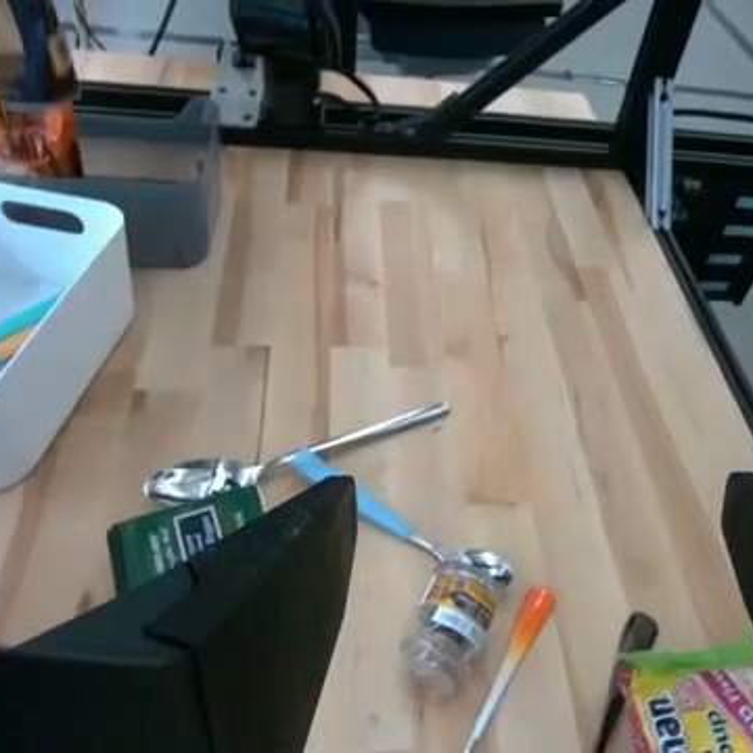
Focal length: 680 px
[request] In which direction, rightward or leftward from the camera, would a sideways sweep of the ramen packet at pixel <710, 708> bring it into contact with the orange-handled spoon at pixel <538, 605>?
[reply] leftward
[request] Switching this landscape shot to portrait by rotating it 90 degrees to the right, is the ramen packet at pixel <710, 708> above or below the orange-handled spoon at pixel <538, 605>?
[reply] below
